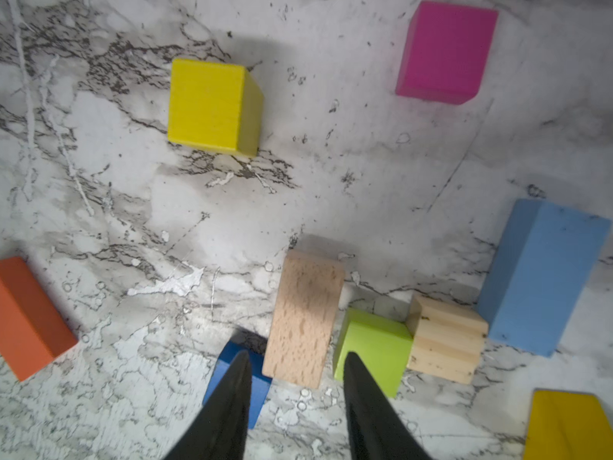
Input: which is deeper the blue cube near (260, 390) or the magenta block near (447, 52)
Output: the blue cube
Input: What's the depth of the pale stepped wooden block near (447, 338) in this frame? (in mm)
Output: 120 mm
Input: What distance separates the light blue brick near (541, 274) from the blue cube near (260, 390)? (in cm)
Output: 13.8 cm
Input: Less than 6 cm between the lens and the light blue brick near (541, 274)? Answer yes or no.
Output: no
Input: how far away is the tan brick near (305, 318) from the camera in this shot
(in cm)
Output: 12.6 cm
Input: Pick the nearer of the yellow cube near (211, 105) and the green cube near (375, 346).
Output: the yellow cube
